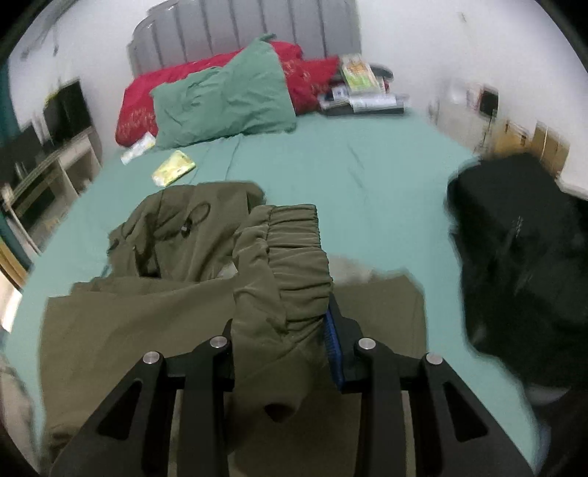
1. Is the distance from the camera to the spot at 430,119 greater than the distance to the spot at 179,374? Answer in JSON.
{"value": true}
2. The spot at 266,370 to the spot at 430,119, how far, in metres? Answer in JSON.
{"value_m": 1.945}
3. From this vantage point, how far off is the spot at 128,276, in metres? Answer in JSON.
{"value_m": 0.261}
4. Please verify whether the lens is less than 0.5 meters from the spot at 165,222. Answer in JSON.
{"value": true}
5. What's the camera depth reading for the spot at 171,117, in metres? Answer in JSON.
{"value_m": 0.715}
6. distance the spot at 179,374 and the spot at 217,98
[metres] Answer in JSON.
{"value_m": 0.807}
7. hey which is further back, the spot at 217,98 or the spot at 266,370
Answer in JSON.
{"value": "spot at 217,98"}
